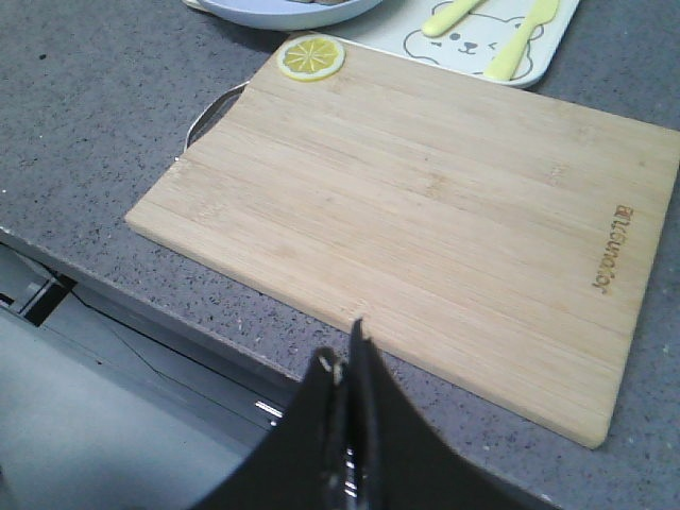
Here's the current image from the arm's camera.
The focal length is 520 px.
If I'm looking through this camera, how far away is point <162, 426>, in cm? About 115.7 centimeters.
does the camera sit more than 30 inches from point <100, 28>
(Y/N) N.
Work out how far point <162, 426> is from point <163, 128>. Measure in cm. About 90.3 centimeters.
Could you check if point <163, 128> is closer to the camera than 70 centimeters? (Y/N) Y.
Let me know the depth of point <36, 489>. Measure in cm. About 110.1 centimeters.
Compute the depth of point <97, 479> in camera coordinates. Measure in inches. About 43.5 inches.
